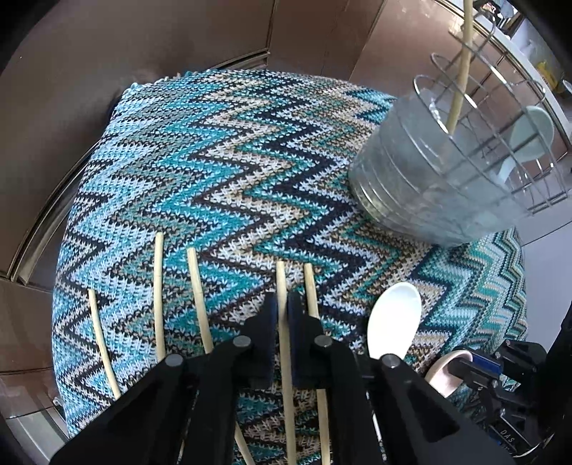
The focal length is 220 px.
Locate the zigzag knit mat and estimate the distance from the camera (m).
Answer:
[222,171], 0.147 m

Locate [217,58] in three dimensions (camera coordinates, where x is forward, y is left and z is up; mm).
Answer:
(236, 99, 278)

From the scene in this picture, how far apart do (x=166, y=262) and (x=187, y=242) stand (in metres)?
0.018

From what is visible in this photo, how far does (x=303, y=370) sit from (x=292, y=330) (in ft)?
0.079

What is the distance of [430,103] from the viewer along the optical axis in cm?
7.1

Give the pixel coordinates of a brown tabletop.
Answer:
[53, 107]

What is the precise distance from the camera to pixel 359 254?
5.66 inches

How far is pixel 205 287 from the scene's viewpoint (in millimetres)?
123

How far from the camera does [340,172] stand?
0.533ft

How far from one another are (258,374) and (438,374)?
15.2cm

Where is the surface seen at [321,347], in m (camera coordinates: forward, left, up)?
(0.074, -0.014, -0.040)

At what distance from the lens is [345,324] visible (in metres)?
0.128

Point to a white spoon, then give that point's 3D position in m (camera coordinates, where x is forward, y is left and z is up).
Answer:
(393,318), at (0.121, -0.070, -0.049)

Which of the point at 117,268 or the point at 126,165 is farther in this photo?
the point at 126,165

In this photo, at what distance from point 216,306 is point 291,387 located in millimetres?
68

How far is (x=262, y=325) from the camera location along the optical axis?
0.090 meters

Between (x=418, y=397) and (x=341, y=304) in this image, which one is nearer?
(x=418, y=397)

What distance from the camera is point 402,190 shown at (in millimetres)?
112

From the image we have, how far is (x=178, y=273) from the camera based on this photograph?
0.122 meters

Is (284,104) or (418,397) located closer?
(418,397)
